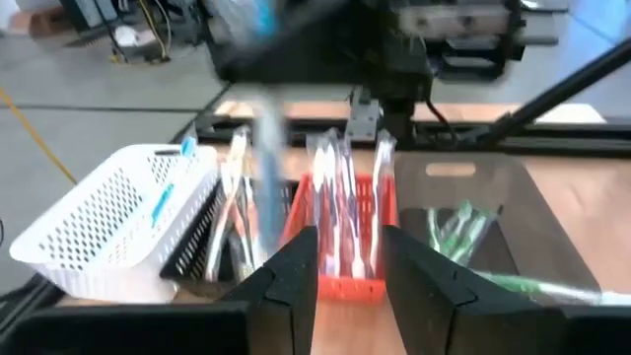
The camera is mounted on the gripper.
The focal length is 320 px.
> Does the gap between the lens and the red bin at [345, 289] exceed 100 mm? Return a boolean.
True
> distance from camera to pixel [113, 51]?
Roughly 4074 mm.
> If I'm looking through this camera, how far away is pixel [455, 36]?
Roughly 155 mm.
